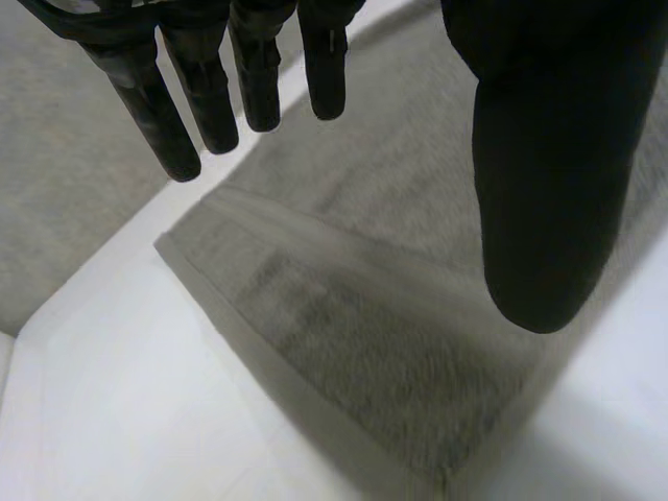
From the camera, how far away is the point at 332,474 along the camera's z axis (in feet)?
0.599

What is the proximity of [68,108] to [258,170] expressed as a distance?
12.05 inches

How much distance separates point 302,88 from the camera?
1.937ft

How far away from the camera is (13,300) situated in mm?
586

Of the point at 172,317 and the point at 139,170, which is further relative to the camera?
the point at 139,170

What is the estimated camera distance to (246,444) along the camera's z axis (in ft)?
0.725

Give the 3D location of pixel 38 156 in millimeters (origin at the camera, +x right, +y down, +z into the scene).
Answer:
(-406, -134, 555)

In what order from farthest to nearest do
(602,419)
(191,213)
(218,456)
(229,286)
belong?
(191,213)
(229,286)
(218,456)
(602,419)

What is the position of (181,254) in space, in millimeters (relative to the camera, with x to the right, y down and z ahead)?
(-164, 0, 436)

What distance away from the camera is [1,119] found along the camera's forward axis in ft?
1.722

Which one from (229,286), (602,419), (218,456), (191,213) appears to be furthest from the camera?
(191,213)

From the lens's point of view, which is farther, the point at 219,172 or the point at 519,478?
the point at 219,172

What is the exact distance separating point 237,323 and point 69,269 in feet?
1.494

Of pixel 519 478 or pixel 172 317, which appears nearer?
pixel 519 478

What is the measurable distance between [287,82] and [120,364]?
0.487 meters

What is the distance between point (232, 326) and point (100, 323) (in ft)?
0.730

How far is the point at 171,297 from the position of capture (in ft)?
1.248

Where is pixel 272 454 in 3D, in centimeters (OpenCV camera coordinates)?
(-3.1, 10.2, 20.7)

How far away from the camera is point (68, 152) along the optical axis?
57.1cm

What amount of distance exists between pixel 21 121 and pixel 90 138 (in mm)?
79

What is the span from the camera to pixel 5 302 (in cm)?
58.2

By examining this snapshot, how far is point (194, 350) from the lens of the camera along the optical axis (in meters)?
0.303

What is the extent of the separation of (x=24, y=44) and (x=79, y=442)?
50.1 cm
